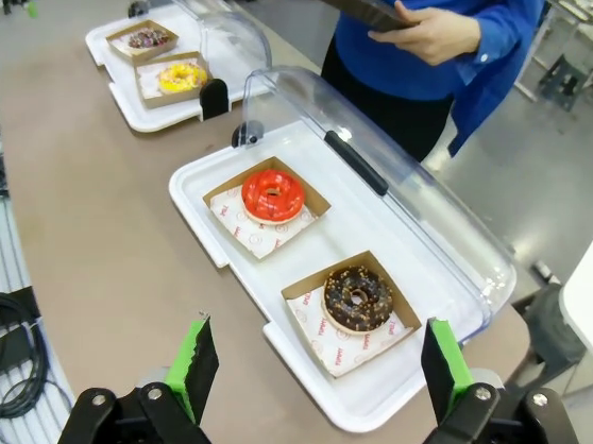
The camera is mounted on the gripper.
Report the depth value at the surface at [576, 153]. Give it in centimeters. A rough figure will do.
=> 240 cm or so.
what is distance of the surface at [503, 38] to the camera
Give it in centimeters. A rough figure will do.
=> About 47 cm.
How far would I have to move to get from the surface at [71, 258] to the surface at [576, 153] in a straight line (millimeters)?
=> The distance is about 3197 mm.
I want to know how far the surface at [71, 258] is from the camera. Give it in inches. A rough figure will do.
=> 19 in, roughly.
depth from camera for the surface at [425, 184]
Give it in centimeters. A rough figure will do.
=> Roughly 41 cm.
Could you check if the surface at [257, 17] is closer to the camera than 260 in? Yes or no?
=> yes
